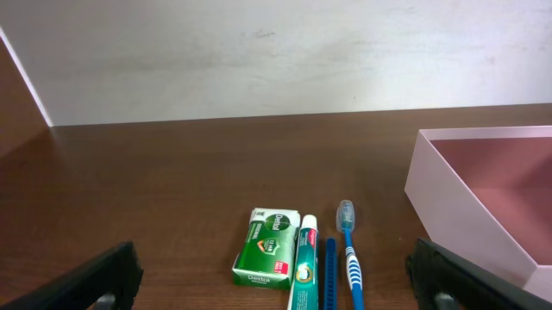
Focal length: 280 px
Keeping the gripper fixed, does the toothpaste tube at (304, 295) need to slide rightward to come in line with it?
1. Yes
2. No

2

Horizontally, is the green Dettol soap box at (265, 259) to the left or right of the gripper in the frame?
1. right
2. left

2

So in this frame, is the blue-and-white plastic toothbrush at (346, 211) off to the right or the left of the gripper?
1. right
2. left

1

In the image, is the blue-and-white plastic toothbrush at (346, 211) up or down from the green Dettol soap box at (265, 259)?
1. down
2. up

2

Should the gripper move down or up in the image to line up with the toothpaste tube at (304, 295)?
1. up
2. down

2

